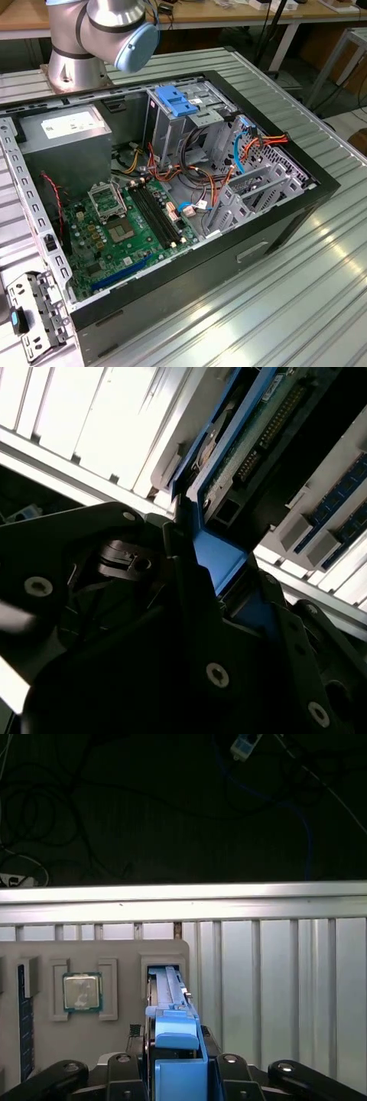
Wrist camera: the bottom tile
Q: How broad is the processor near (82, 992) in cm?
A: 3.6
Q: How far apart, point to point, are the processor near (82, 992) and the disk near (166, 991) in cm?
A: 12.3
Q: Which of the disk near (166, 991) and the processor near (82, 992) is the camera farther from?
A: processor
